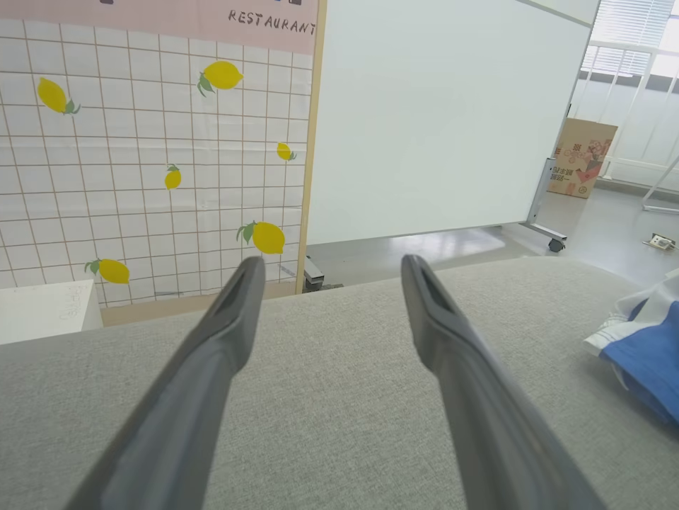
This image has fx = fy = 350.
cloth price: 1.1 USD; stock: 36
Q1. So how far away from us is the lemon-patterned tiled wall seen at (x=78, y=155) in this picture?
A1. Close to 56.9 cm.

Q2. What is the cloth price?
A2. 1.1 USD

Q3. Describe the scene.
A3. Two dark gripper fingers reach over a grey fabric-like surface with a blue and white cloth at the right. Behind it are a lemon-patterned panel with a grid design and a wheeled whiteboard. A cardboard box sits on the floor farther back, near a white railing.

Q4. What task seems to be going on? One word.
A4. Folding

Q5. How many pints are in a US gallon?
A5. There are 8 US pints in a US gallon.

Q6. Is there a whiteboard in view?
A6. Yes, a whiteboard on a wheeled stand is in view.

